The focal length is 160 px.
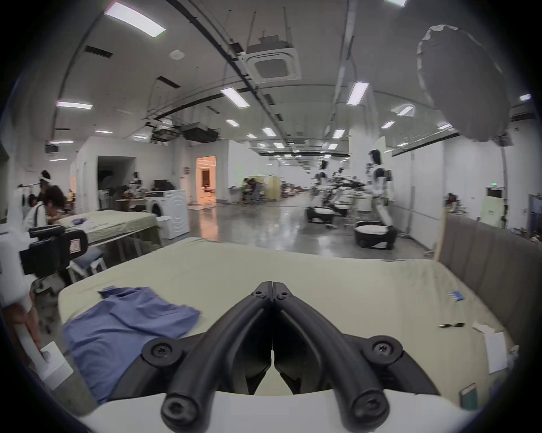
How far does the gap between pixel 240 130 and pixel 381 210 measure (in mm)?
8308

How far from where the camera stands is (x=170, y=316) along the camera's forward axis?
15.15 inches

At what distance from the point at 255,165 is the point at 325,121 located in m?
4.531

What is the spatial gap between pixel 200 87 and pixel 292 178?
585.2cm

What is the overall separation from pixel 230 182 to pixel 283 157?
3.115 metres

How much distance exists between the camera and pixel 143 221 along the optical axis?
1.525 metres

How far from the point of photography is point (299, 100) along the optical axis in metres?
6.052

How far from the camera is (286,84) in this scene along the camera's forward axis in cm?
498.6

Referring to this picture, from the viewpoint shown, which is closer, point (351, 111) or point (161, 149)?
point (351, 111)

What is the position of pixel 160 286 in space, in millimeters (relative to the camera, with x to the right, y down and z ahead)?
(-494, 312, 563)

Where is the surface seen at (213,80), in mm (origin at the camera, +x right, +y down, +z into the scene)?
(-1992, -4761, 4032)

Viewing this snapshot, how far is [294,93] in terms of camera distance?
18.185 feet

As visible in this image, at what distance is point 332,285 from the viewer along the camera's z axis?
647 mm

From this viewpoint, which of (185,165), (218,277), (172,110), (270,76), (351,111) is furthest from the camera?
(185,165)

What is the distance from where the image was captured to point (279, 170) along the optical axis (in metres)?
7.959

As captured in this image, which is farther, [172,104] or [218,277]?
[172,104]

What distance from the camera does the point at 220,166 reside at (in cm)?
703.9

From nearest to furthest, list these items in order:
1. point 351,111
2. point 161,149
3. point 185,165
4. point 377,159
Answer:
point 377,159 → point 351,111 → point 161,149 → point 185,165

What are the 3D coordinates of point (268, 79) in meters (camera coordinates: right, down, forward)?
(-0.061, -2.882, 2.575)

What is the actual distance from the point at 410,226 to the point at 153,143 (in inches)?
366.80

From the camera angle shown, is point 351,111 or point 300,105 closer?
point 351,111

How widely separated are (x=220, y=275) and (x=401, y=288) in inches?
34.57

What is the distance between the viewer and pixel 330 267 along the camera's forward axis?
0.819 metres
